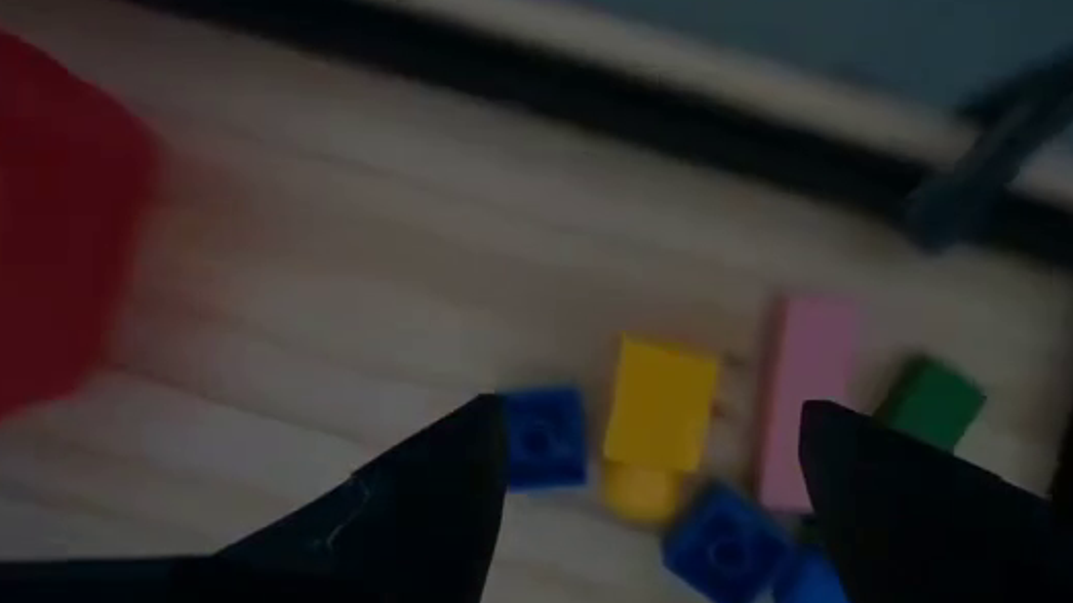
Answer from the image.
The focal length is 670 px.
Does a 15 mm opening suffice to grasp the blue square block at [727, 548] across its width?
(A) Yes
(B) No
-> (B)
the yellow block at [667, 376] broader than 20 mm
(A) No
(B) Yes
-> (B)
